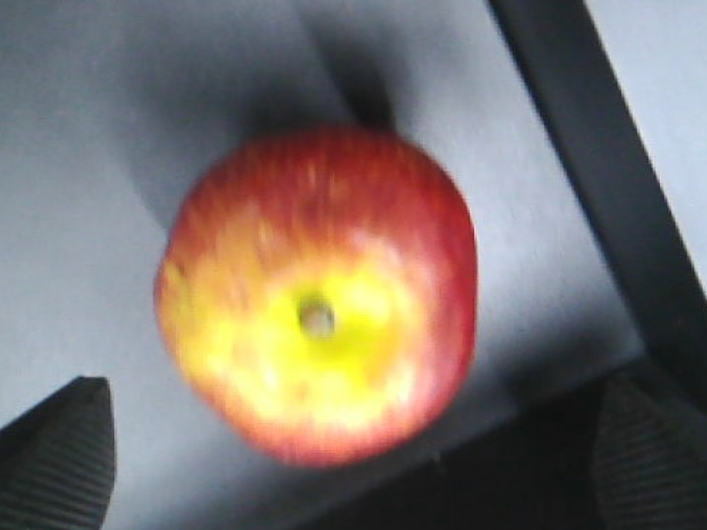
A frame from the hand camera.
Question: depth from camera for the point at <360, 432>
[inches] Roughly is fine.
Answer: 6 inches.

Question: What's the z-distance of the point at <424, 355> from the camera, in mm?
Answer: 136 millimetres.

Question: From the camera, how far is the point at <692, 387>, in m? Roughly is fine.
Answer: 0.20 metres.

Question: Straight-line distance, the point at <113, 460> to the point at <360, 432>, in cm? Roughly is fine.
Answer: 5 centimetres.

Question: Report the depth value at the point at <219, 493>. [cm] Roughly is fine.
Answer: 24 centimetres.

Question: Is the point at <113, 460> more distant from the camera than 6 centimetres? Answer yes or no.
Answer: Yes.

